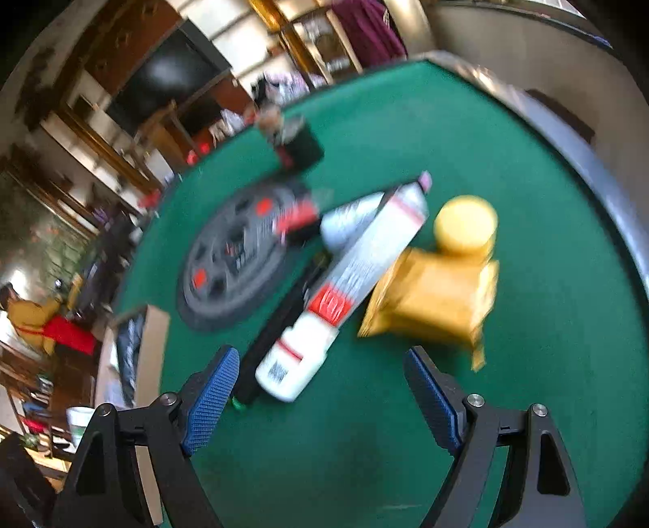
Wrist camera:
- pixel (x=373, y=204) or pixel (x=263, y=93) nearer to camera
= pixel (x=373, y=204)
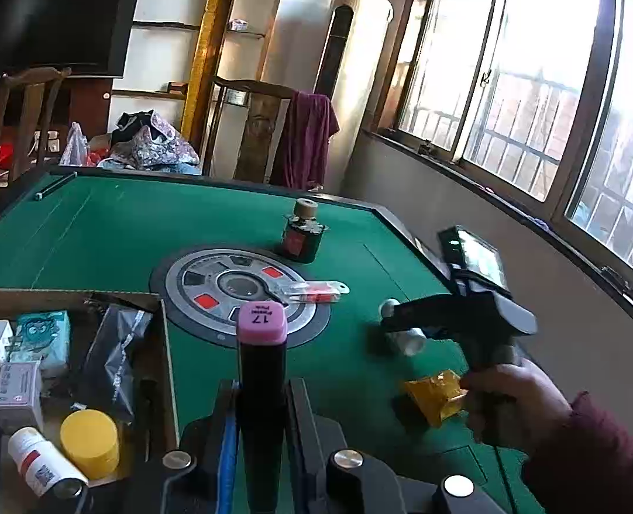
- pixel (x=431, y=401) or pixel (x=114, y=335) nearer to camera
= pixel (x=114, y=335)
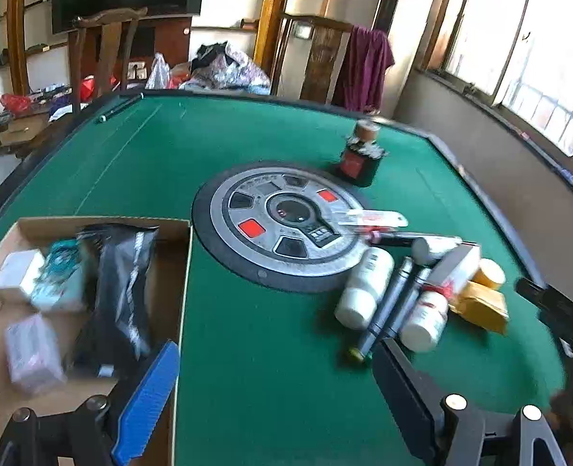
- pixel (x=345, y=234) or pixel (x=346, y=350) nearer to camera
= pixel (x=346, y=350)
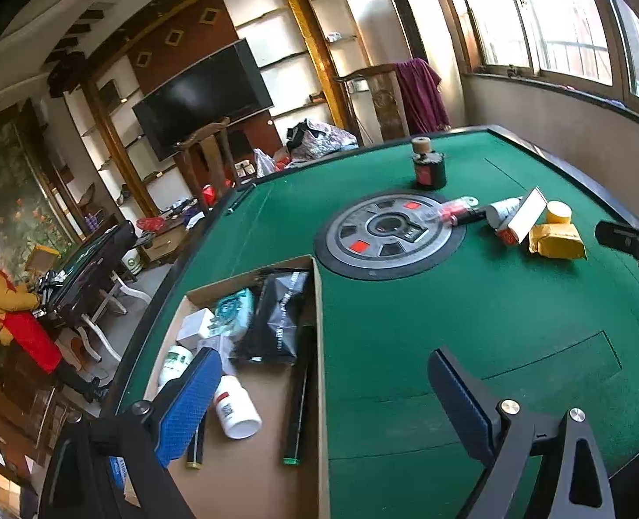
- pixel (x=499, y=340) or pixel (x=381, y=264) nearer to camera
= pixel (x=499, y=340)
